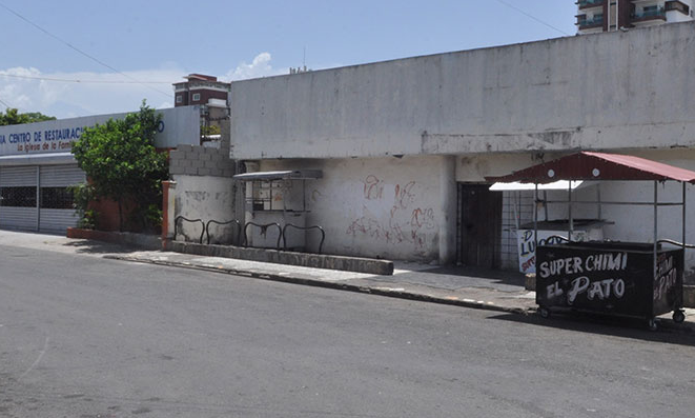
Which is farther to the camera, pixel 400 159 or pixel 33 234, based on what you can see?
pixel 33 234

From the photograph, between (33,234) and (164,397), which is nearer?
(164,397)

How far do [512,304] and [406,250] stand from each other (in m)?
6.90

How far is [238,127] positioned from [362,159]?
4629 millimetres

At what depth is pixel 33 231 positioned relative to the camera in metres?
31.4

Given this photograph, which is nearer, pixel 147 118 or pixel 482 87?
pixel 482 87

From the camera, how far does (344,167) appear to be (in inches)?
807

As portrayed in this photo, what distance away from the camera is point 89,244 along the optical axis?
82.2 feet

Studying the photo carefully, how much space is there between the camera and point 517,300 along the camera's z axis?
41.7 feet

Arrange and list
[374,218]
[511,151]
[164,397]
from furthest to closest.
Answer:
[374,218] > [511,151] > [164,397]

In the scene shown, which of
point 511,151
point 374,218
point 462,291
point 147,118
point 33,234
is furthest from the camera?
point 33,234

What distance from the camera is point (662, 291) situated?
1022 centimetres

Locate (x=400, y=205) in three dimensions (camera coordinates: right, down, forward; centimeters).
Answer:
(131, -8, 1912)

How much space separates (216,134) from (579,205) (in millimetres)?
14168

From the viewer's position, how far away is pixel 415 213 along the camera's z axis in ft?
61.5

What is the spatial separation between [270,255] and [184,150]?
4911 millimetres

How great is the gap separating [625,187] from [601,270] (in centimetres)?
540

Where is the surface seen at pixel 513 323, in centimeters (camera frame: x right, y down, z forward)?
(231, 159, 1070)

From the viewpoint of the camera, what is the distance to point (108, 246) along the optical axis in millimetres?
24445

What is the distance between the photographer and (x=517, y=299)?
12829 millimetres

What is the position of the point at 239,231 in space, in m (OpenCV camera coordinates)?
(-3.28, 0.66, 23.57)

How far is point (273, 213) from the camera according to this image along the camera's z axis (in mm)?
21184

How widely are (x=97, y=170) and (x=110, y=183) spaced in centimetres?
58
